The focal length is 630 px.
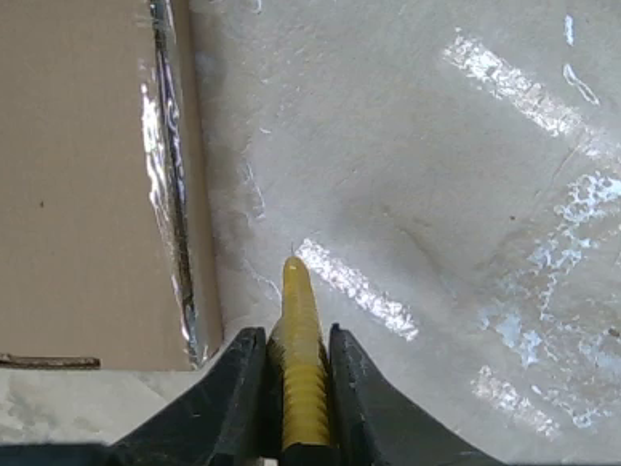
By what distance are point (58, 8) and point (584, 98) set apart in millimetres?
189

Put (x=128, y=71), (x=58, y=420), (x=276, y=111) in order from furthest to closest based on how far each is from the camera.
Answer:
1. (x=58, y=420)
2. (x=276, y=111)
3. (x=128, y=71)

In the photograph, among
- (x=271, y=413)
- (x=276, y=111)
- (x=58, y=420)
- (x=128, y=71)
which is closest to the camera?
(x=271, y=413)

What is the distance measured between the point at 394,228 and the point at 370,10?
0.265 ft

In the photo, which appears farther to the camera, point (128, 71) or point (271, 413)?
point (128, 71)

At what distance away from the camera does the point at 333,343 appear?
130 mm

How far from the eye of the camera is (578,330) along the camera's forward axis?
233 mm

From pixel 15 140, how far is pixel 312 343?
0.166m

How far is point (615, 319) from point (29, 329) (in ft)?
0.746

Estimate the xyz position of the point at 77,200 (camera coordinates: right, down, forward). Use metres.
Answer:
(-0.088, -0.012, 0.237)

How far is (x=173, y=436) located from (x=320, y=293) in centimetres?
17.5

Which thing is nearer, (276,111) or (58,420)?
(276,111)

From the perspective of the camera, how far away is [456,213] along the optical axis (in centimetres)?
23.8

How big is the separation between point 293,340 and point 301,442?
0.139 ft

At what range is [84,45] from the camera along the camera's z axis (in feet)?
0.745

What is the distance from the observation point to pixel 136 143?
0.228 metres

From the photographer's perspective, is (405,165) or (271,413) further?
(405,165)

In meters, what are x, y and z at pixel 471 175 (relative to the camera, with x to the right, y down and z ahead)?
(0.059, -0.021, 0.234)

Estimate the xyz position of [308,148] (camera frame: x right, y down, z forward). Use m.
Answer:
(-0.001, -0.033, 0.247)

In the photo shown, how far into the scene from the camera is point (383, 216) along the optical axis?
9.63 inches

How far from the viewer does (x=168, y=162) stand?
8.97 inches

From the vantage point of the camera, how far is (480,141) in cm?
23.2

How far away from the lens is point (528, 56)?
0.734 feet
